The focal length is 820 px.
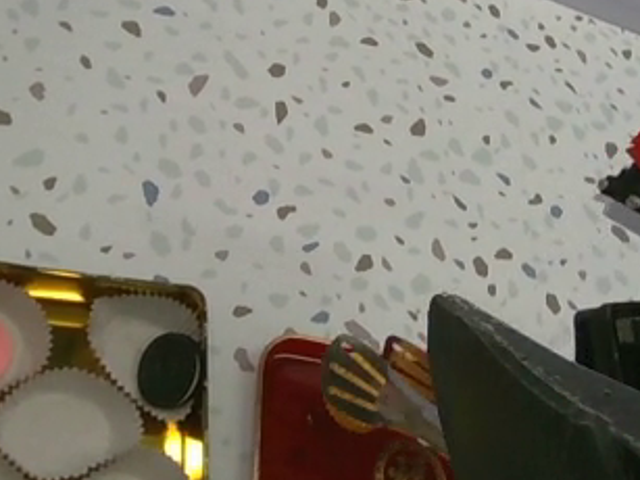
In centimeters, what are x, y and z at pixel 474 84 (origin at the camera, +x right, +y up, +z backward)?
(15.0, 15.3, -80.6)

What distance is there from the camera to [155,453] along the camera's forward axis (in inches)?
18.70

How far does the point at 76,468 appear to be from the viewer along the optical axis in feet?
1.486

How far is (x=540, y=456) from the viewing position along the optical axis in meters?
0.103

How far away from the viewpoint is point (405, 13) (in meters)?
0.814

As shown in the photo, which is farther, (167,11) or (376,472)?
(167,11)

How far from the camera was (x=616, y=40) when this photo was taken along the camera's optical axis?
0.952 metres

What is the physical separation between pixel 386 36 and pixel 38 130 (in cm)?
36.3

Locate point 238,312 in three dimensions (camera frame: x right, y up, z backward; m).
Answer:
(-0.058, -0.050, -0.578)

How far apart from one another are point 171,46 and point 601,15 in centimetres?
55.0

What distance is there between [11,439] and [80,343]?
0.227ft

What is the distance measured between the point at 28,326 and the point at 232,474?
159mm

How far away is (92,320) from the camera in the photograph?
0.499m

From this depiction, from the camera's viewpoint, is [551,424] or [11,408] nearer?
[551,424]

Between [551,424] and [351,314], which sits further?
[351,314]

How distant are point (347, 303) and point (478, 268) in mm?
136

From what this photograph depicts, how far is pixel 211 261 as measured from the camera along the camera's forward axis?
0.587 metres

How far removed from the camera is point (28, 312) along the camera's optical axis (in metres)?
0.483

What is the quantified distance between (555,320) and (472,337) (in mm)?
603

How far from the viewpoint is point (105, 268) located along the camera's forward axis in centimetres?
54.9

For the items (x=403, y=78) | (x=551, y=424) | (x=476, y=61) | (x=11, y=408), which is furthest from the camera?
(x=476, y=61)

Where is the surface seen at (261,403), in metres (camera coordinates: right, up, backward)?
(-0.040, -0.107, -0.546)

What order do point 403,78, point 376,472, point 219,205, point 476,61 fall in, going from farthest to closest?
1. point 476,61
2. point 403,78
3. point 219,205
4. point 376,472
